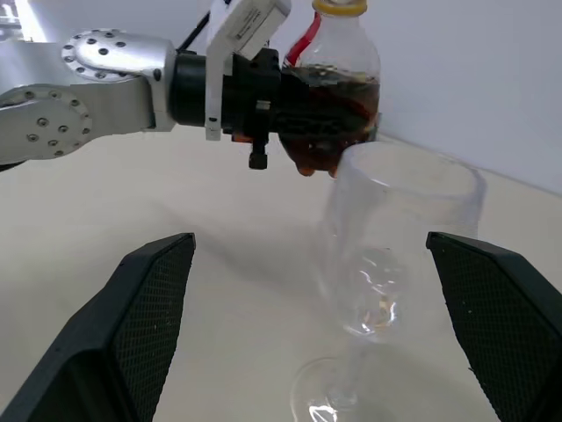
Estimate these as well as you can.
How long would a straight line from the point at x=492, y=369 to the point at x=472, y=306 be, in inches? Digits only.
0.5
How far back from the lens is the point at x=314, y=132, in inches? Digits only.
9.7
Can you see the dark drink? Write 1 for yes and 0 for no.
1
